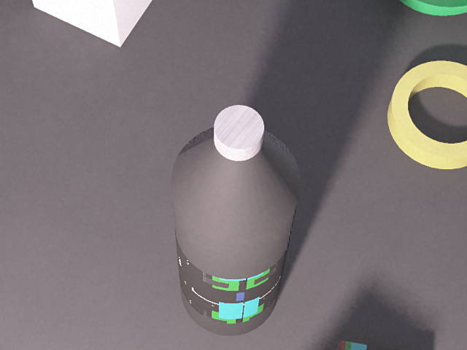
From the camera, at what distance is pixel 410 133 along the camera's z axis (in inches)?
34.96

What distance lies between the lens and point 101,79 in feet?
3.061

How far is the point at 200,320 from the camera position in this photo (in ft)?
2.661

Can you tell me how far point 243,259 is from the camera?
0.648 metres

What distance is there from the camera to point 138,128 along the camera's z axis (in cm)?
91.1

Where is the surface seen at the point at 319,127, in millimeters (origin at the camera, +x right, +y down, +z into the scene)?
(84, -46, 915)

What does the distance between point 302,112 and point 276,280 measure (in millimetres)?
233

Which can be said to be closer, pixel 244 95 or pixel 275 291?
pixel 275 291

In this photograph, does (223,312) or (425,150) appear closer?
(223,312)

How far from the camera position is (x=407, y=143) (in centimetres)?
89.0

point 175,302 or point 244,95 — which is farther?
point 244,95

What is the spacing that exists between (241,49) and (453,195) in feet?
0.843

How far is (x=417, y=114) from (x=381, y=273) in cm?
17.2

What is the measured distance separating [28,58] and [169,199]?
21.1cm

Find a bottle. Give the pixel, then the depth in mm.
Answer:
(233,221), 604 mm

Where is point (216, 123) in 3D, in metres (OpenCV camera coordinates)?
(-0.010, -0.031, 0.563)

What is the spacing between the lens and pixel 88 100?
36.31 inches

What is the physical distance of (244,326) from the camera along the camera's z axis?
0.805 meters
